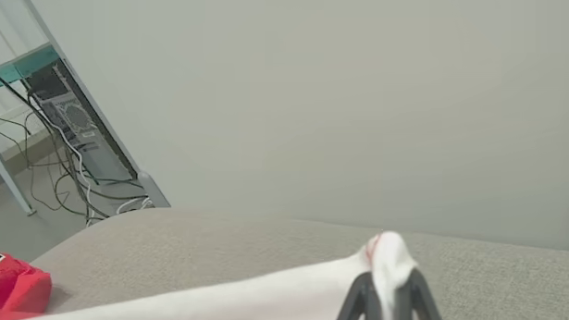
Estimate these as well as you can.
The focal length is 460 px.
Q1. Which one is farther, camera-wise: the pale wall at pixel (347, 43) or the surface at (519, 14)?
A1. pale wall at pixel (347, 43)

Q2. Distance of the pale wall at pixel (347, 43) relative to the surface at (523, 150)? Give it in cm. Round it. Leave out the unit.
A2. 27

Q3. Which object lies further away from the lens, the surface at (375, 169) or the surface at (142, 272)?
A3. surface at (375, 169)

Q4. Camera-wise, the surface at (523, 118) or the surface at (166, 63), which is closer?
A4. surface at (523, 118)

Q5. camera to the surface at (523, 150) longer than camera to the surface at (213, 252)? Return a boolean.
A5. True

